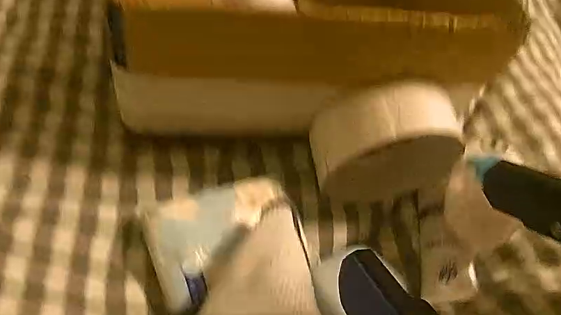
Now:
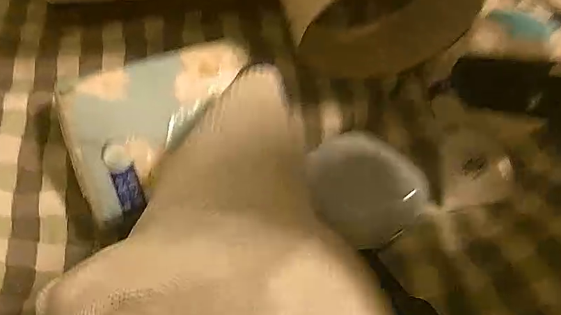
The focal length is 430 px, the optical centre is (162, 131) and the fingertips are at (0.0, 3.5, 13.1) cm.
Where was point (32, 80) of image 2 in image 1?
[118, 195]
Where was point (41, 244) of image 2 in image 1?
out of view
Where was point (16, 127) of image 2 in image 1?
[107, 233]
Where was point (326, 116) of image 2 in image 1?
[336, 232]
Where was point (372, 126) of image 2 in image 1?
[371, 239]
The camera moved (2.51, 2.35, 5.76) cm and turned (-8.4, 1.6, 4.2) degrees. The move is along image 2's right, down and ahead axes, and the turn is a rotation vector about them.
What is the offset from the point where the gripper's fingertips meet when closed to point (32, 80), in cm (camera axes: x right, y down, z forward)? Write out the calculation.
In image 1: (118, 195)
Lens distortion: small
Corrected for the turn = (118, 195) rotated by (8.4, -1.6, -4.2) degrees = (109, 135)
Parallax in x = 109 − 32 = 77 px
Pixels from centre = 109 − 162 = -53 px
Depth = (focal length × move right − pixels from centre × move ahead) / parallax = (430 × 2.51 − (-53) × 5.76) / 77 = (1079.3 − (-305.28)) / 77 = 1384.58 / 77 = 18.0 cm
Right of the camera ≈ -5.6 cm
Down from the camera ≈ -2.2 cm
From the fingertips = (right, down, depth) − fingertips = (-5.6, -2.2, 18.0) − (0.0, 3.5, 13.1) = (-5.6, -5.7, 4.9) cm
Would closing now pinch that exact spot? no
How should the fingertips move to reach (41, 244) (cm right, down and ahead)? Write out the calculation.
In image 1: out of view, so can't triangulate
Depth by eye ≈ 13.6 cm
Right of the camera ≈ -4.0 cm
Down from the camera ≈ 3.8 cm
From the fingertips = (right, down, depth) − fingertips = (-4.0, 3.8, 13.6) − (0.0, 3.5, 13.1) = (-4.0, 0.3, 0.5) cm
Would closing now pinch that exact spot? maybe
